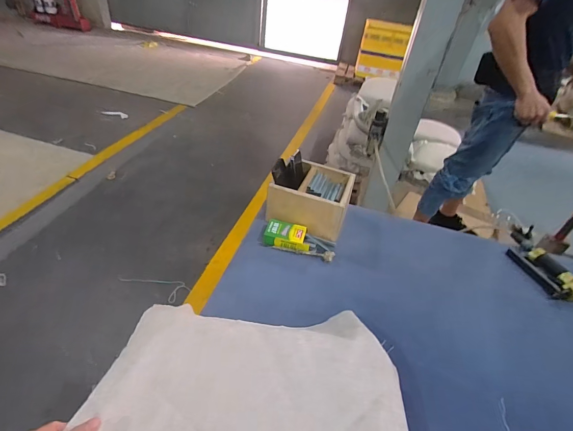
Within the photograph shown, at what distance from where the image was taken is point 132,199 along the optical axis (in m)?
2.14

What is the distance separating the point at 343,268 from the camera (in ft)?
2.90

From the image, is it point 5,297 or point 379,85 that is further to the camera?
point 379,85

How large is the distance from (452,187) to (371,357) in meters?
1.02

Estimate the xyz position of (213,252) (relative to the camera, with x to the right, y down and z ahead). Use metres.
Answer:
(-0.427, 0.213, 1.929)

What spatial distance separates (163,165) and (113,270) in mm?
903

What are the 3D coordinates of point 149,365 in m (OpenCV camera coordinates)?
(-0.234, 0.256, 0.566)

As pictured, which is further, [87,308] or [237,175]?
[237,175]

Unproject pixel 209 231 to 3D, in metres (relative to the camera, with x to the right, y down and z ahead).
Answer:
(-0.476, 0.097, 2.051)

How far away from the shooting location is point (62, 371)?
164.4cm

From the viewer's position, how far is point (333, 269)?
88.0 cm

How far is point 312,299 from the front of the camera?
0.84m

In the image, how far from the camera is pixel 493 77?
1.16 metres

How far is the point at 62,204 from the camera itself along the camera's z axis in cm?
201.8

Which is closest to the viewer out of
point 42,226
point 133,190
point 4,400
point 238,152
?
point 4,400

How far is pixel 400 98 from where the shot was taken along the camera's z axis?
4.462 feet

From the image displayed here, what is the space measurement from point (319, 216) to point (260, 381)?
477mm

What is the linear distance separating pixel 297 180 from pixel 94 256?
4.553 ft

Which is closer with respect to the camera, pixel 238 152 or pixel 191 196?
pixel 191 196

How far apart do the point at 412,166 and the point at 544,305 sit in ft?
5.25

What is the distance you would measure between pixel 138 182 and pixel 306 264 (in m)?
1.77

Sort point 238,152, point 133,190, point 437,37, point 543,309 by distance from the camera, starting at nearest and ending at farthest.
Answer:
point 543,309, point 437,37, point 133,190, point 238,152

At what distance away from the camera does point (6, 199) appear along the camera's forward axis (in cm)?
209.5
